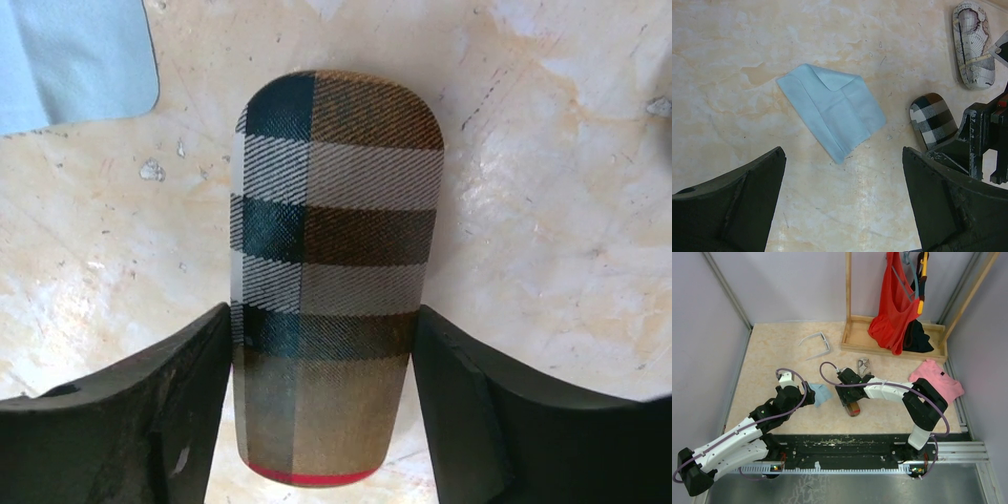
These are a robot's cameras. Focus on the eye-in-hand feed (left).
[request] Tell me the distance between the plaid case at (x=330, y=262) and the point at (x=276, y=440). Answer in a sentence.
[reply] I'd say 6.7 cm.
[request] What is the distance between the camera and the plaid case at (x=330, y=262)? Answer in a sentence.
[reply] The plaid case at (x=330, y=262) sits about 11.7 cm away.
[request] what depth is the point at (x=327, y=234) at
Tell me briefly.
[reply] Approximately 11.4 cm.
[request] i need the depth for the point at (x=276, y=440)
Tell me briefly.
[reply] Roughly 13.9 cm.
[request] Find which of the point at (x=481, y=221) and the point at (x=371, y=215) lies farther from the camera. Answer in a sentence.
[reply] The point at (x=481, y=221) lies farther out.
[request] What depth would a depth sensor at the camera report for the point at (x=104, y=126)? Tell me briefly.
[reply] 14.4 cm.
